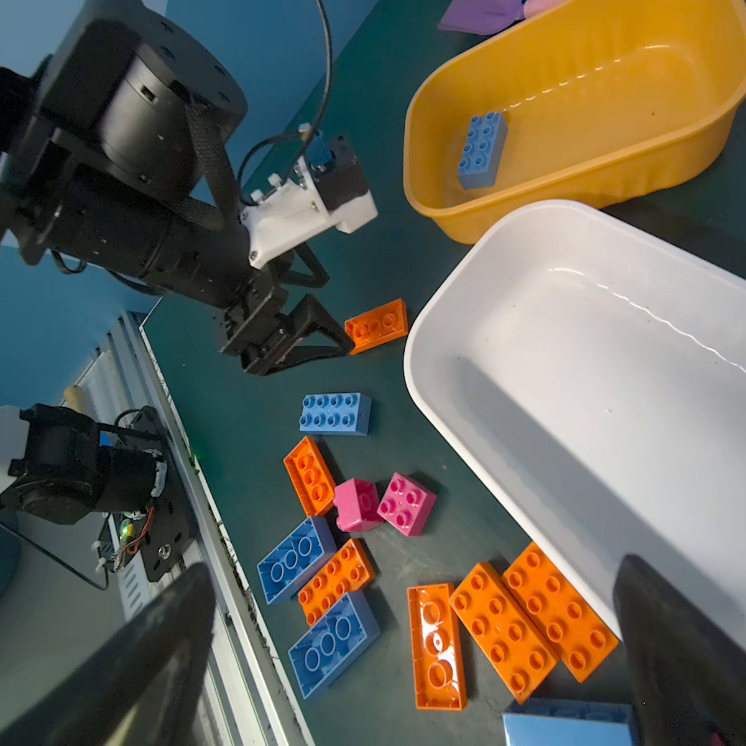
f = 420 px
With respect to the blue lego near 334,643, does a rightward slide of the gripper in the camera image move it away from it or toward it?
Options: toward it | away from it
away from it
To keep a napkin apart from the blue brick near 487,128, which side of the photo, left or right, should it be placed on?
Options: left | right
left
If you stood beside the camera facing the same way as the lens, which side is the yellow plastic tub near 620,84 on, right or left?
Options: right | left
right
